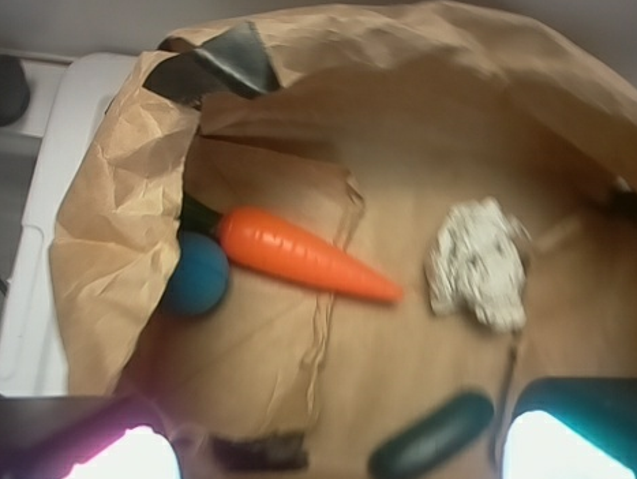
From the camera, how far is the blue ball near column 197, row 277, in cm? Roughly 20.1 centimeters.
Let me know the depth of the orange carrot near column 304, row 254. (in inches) Roughly 8.6 inches.
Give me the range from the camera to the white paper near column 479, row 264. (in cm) Roughly 21.5 centimeters.
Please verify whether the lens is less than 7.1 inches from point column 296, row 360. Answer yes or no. No.
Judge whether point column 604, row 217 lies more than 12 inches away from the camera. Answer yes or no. No.
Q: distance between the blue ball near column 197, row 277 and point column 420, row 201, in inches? Roughly 5.0 inches.
